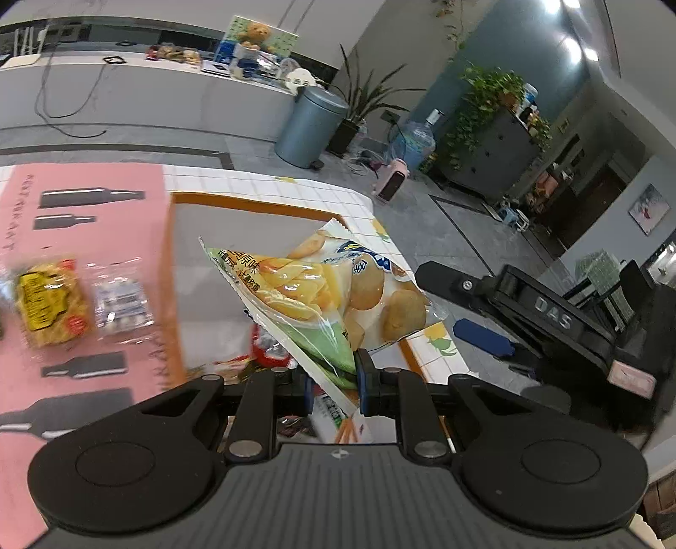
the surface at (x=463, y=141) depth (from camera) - 2.2 metres
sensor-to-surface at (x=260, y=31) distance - 1.1 metres
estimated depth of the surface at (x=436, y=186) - 2.5 metres
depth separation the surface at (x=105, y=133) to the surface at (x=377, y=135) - 1.2 metres
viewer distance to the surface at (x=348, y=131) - 1.7 metres
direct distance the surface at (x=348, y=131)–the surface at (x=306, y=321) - 1.8 metres
